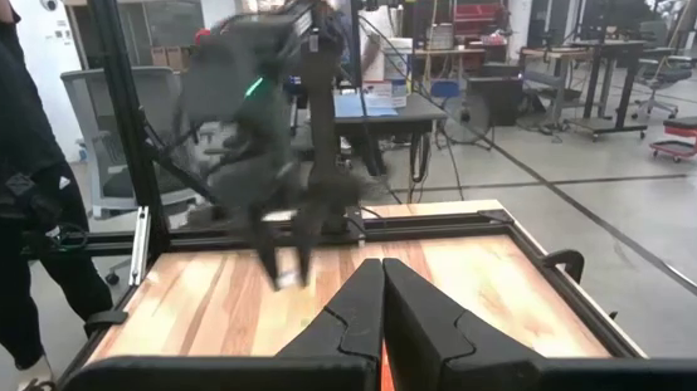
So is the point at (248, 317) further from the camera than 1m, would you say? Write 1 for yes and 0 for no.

0

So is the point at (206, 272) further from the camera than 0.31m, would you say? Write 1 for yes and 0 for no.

1

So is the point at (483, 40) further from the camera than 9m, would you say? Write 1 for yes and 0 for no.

0

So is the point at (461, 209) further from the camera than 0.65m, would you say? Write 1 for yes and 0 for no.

1

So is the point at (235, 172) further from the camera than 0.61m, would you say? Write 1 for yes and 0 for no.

0

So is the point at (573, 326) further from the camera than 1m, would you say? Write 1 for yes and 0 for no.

0

